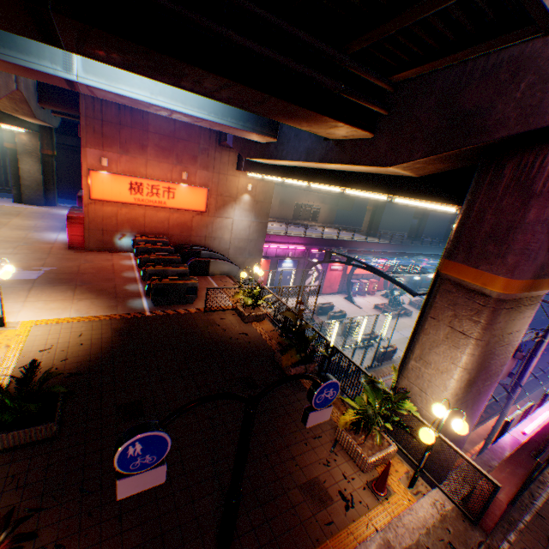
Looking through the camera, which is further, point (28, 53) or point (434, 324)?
point (28, 53)

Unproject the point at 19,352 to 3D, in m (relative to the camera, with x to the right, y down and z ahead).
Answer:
(-7.32, 2.25, 7.88)

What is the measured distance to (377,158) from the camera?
7.62m

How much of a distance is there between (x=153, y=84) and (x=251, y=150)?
565 centimetres

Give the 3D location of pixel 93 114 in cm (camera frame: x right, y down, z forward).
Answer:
(-957, -848, 1455)

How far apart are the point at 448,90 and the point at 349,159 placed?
9.56 feet

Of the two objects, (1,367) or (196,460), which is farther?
(1,367)

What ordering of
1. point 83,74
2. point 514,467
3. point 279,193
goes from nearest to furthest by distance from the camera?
point 514,467, point 83,74, point 279,193

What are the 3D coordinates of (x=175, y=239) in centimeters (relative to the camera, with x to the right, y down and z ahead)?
(-685, -240, 1898)

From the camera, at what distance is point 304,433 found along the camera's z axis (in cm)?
709

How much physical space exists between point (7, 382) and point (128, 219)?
12.2 meters

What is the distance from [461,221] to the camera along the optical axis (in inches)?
249

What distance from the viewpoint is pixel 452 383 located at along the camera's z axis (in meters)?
6.69

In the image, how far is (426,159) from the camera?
259 inches

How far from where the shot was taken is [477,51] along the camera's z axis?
5457 millimetres

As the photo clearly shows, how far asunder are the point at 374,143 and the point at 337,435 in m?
7.88

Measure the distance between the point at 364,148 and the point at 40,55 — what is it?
956 centimetres

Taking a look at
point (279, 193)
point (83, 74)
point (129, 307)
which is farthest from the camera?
point (279, 193)

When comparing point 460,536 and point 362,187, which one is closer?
point 460,536

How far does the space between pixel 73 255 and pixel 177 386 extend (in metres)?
12.4

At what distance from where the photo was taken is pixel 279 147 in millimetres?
11891

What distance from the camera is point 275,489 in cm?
567

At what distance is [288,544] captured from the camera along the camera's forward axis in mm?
4844
